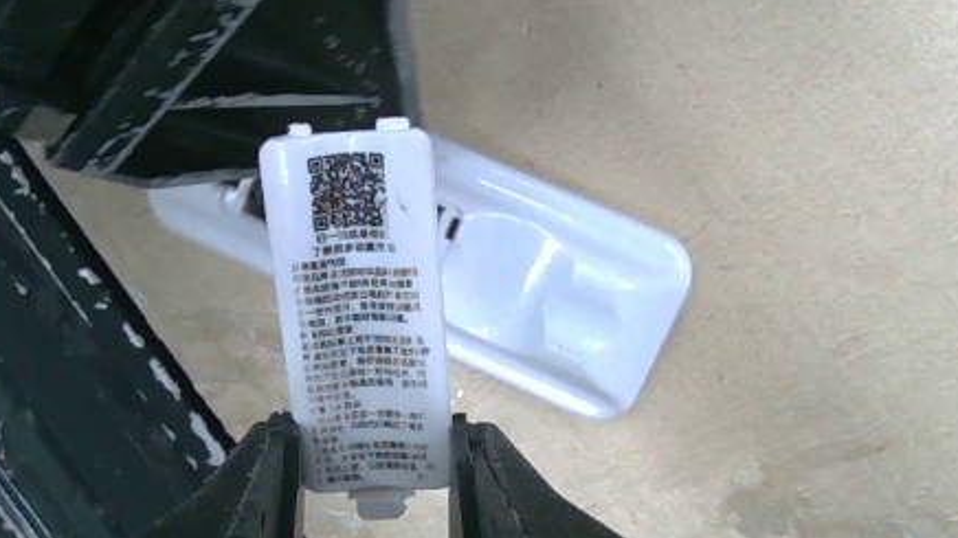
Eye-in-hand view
Q: What's the grasp width for the white battery cover? Report lengths in inches. No need to be exact. Reply in plain English.
A: Best guess: 1 inch.
